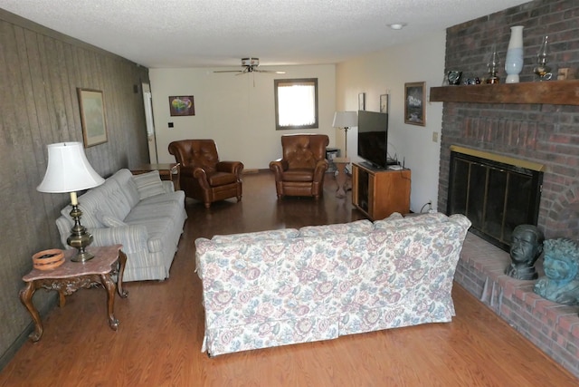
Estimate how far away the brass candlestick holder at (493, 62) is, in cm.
348.4
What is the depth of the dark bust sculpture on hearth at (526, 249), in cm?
283.9
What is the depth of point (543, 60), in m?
2.922
